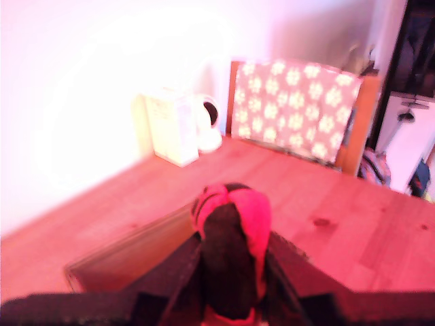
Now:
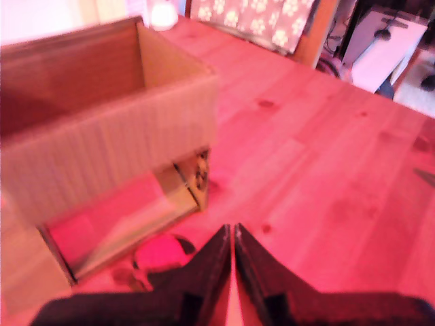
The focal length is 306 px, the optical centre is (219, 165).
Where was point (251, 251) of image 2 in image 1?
on the gripper
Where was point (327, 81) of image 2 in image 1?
[375, 191]
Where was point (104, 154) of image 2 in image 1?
out of view
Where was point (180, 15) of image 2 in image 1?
[222, 136]
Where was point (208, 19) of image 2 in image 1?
[248, 137]
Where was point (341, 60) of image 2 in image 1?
[373, 151]
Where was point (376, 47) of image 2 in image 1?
[403, 131]
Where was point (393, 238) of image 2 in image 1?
out of view
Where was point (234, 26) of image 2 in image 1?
[273, 142]
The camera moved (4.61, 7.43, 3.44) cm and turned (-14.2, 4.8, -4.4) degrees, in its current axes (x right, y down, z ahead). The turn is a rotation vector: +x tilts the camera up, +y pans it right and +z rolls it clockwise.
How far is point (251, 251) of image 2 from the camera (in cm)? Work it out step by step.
Same point in image 1: it moves with the camera, so can't triangulate
Depth by eye ~ 10.0 cm
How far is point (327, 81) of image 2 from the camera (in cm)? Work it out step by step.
Same point in image 1: (375, 191)
Lens distortion: small
Without the rotation = (375, 191) rotated by (14.2, -4.8, 4.4) degrees = (345, 126)
Parallax in y = 126 - 81 = 45 px
Pixels from centre = 126 - 165 = -39 px
Depth = (focal length * move down - pixels from centre * move ahead) / parallax = (306 * 7.43 - (-39) * 3.44) / 45 = (2273.58 - (-134.16)) / 45 = 2407.74 / 45 = 53.5 cm
